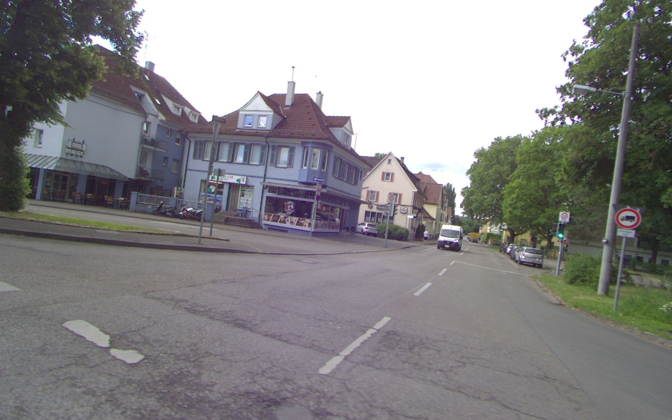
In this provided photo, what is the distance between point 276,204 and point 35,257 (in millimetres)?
25435

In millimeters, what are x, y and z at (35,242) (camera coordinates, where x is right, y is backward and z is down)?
(-7426, -9198, 784)

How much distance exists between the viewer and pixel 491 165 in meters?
79.5

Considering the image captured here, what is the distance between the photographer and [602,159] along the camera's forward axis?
18.7 m

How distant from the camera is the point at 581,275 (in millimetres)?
17986

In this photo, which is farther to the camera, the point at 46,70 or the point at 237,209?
the point at 237,209

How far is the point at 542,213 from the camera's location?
59.9 m

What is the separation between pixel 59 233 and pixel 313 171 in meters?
19.6

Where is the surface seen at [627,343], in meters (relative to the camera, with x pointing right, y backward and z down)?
(5.96, -7.79, 2.63)

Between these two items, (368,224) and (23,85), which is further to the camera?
(368,224)

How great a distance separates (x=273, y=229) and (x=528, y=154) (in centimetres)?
4499

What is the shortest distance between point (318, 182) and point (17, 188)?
16492 mm

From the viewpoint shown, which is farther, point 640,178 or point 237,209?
point 237,209

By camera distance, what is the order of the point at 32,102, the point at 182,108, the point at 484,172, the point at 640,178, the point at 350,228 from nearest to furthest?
1. the point at 32,102
2. the point at 640,178
3. the point at 350,228
4. the point at 182,108
5. the point at 484,172

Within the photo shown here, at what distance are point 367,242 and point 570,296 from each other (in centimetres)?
1855

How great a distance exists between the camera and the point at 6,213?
13.0m

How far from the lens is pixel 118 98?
3238 centimetres

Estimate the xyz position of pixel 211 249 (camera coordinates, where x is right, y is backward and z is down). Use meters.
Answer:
(-3.93, -11.89, 1.19)

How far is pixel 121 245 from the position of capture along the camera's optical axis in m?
10.6

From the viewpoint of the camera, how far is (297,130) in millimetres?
30767

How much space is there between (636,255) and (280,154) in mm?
51888

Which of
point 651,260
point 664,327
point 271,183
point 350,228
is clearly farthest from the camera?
point 651,260

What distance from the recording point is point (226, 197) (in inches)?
1253
